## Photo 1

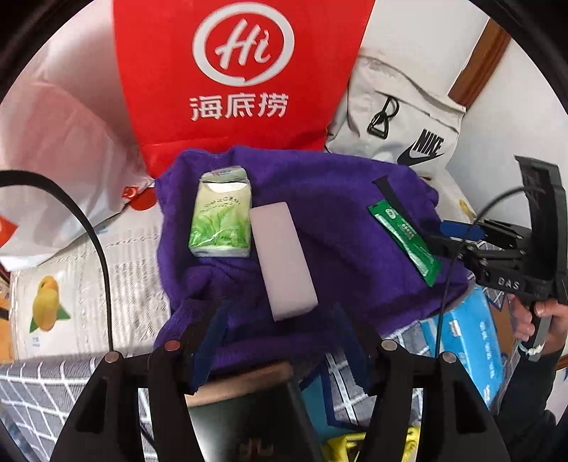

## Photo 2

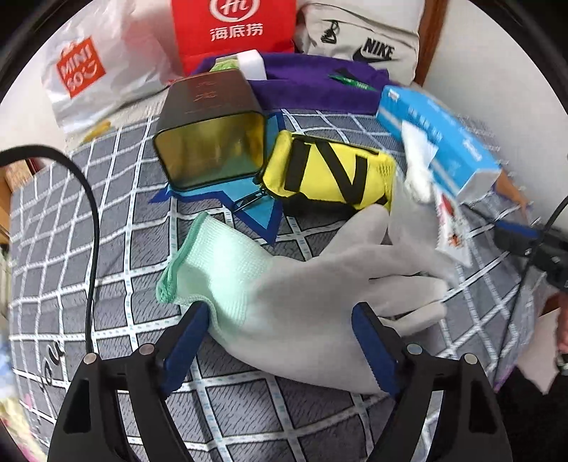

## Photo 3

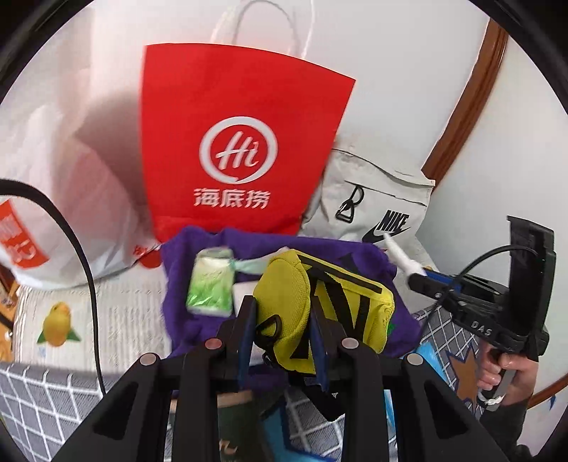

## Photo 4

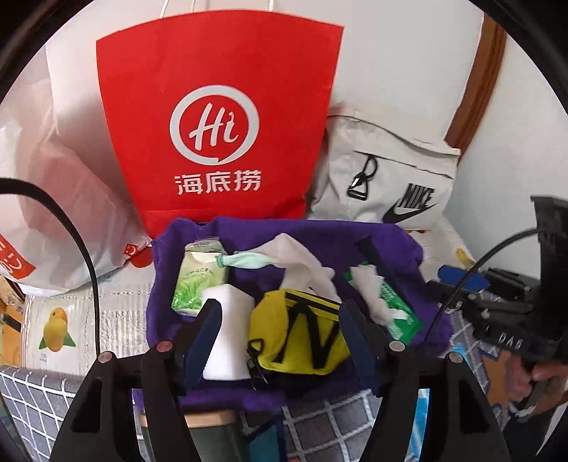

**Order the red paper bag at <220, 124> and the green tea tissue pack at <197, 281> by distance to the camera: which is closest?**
red paper bag

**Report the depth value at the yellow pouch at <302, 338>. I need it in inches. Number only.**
7.1

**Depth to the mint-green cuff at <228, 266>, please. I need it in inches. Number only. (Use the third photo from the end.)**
4.6

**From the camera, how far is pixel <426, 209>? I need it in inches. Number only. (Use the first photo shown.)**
10.3

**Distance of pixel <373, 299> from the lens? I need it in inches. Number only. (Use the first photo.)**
7.9

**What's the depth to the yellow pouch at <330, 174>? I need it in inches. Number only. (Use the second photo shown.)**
6.0

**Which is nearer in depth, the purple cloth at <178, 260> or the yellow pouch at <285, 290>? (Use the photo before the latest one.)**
yellow pouch

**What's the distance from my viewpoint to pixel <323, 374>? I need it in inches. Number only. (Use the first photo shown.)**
6.5

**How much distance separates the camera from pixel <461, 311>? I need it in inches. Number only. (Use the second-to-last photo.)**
5.2

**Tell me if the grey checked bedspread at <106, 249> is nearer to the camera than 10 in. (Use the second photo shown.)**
Yep

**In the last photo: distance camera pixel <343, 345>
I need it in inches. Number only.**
7.4

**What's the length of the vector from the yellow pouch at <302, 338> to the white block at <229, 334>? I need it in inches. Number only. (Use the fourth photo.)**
2.5

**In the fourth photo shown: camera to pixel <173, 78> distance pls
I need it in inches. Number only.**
5.0

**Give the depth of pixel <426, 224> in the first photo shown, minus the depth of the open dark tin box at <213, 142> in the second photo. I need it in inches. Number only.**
5.0

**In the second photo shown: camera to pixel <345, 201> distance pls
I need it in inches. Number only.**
5.6

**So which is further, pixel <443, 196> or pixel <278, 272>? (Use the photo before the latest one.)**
pixel <443, 196>

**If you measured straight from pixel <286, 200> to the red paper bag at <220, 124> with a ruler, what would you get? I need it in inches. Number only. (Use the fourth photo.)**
5.0

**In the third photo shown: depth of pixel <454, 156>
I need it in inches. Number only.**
18.3

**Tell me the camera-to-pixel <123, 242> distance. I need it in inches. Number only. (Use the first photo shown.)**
7.3

